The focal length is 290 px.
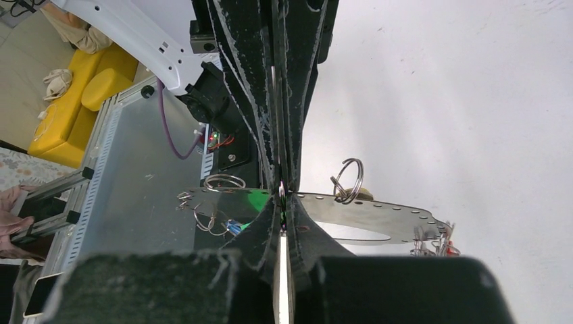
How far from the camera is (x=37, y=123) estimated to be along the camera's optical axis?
7.591 ft

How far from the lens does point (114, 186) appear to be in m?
0.703

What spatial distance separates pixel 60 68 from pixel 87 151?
2.411 metres

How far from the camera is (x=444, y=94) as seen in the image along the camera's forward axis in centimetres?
42.7

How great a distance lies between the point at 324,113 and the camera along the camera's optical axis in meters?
0.512

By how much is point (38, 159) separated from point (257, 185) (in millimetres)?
2388

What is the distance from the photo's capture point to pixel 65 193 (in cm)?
80.3

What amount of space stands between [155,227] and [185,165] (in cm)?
13.7

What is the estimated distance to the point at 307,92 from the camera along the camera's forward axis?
0.131 meters

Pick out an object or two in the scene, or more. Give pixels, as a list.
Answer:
- perforated grey metal plate [378, 213]

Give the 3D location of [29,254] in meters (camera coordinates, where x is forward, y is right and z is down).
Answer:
(0.818, -0.728, 0.255)

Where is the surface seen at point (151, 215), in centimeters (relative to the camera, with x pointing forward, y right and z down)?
(59.5, -27.8, 10.5)

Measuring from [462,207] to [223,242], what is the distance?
35.1cm

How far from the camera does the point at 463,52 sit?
0.445m

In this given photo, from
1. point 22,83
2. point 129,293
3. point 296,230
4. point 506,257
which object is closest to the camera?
point 129,293

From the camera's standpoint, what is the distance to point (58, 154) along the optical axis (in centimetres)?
212.5

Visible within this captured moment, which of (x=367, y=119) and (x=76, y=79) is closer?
(x=367, y=119)

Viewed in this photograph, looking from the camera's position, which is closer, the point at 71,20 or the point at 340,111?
the point at 340,111
